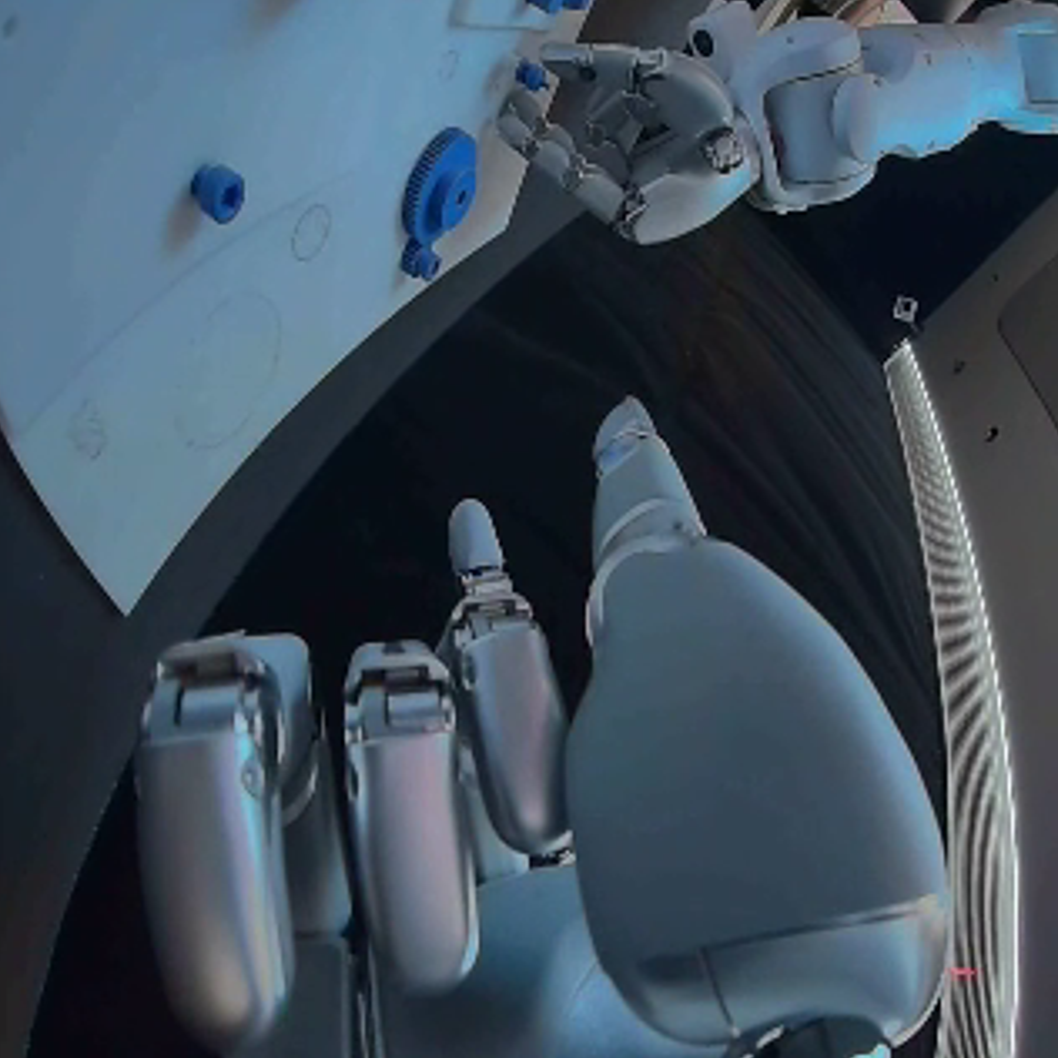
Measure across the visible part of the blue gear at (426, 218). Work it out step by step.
Real size ~ 7.7 cm
Endpoints: (402, 268), (468, 136)
Size in pixels = sqrt((468 - 402)**2 + (268 - 136)**2) = 148 px
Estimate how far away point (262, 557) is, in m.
0.27
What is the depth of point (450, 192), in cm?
21.4
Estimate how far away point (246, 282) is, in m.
0.14
